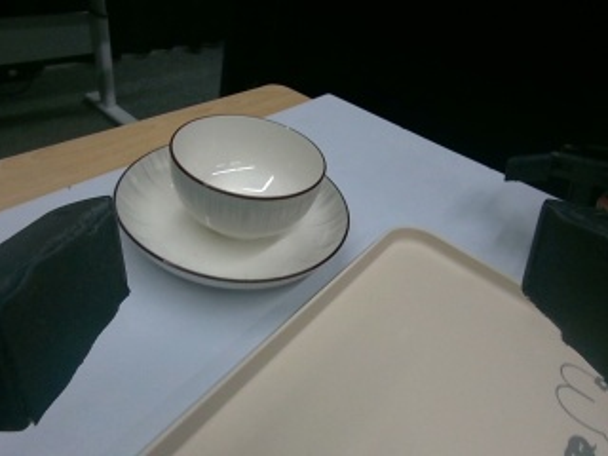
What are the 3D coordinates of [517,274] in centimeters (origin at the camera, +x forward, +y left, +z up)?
(37.3, -19.2, -4.2)

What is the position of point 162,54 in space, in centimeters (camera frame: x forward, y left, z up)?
(236.7, 82.1, 100.8)

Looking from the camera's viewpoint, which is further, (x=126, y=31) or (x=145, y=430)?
(x=126, y=31)

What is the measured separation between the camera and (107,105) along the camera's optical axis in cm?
169.8

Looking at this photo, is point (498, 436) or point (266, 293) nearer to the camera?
point (498, 436)

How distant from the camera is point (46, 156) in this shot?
402 millimetres

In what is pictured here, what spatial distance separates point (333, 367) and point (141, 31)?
2.366 meters

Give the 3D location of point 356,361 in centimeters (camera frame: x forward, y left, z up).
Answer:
(26.6, -3.4, -8.6)

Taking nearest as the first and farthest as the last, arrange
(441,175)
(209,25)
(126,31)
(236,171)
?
(236,171)
(441,175)
(126,31)
(209,25)

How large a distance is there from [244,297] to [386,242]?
0.451ft

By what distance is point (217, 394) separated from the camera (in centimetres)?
22.1

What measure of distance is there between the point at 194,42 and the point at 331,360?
2.565m

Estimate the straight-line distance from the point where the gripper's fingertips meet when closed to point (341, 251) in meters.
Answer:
0.244

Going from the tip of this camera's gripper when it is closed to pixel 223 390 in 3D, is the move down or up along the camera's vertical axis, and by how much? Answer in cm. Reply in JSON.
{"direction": "down", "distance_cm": 9.3}

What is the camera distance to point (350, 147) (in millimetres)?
505

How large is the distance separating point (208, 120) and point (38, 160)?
0.196m

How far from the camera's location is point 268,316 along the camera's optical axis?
283 millimetres

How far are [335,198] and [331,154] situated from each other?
13.6 cm

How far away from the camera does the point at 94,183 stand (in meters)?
0.354

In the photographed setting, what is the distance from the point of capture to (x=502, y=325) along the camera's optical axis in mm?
319

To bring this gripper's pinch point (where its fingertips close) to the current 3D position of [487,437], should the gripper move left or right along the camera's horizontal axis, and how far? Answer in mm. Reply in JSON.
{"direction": "right", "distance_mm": 106}

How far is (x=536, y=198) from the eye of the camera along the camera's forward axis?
0.496m

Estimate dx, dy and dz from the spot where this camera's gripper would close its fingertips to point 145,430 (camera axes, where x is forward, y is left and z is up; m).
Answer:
(0.103, 0.085, -0.109)

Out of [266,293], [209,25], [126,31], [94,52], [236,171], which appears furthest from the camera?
[209,25]

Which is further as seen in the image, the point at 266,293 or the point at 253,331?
the point at 266,293

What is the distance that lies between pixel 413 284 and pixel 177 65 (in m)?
2.300

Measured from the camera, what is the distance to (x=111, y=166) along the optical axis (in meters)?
0.412
